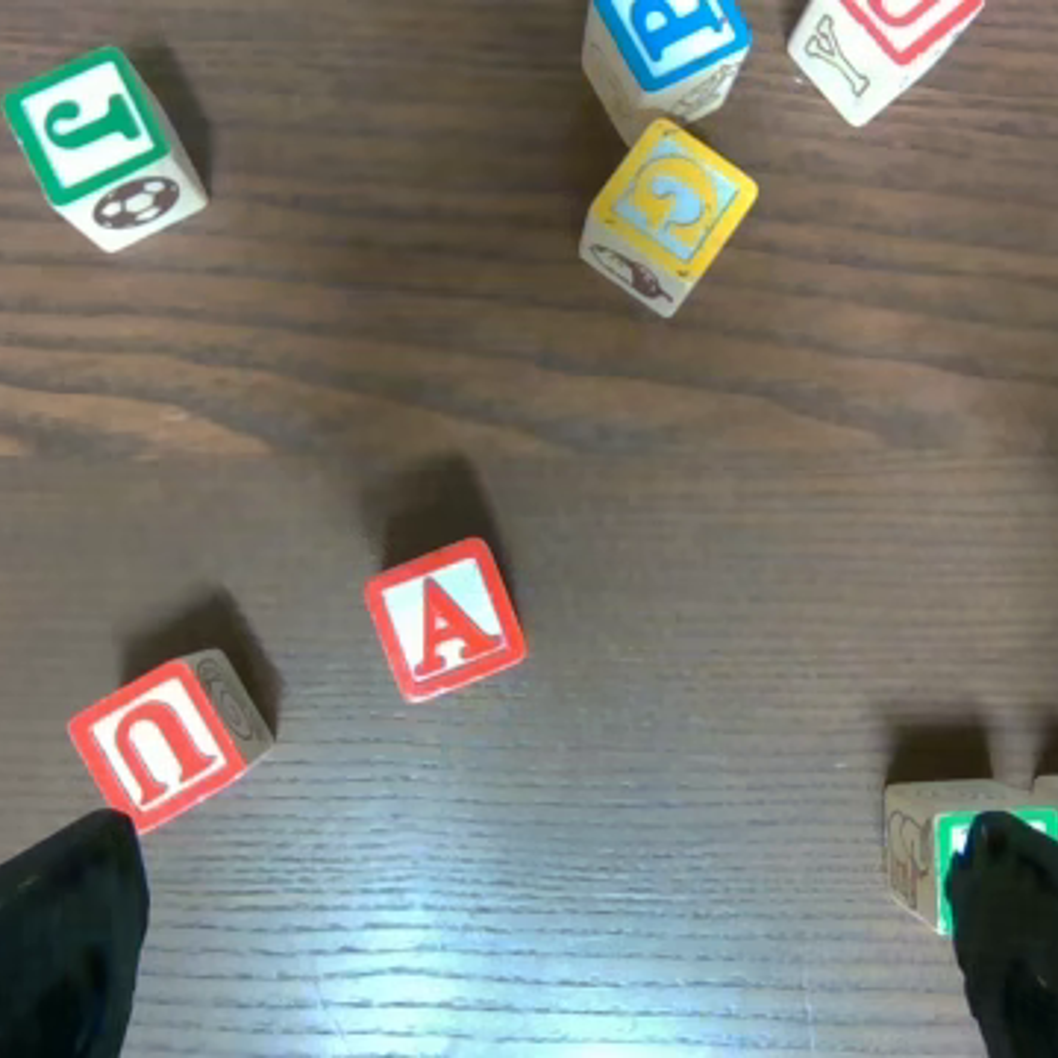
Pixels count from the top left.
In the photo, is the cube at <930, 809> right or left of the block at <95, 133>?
right

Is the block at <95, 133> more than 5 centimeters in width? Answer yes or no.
No.

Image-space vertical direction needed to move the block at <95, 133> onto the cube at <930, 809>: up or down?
down

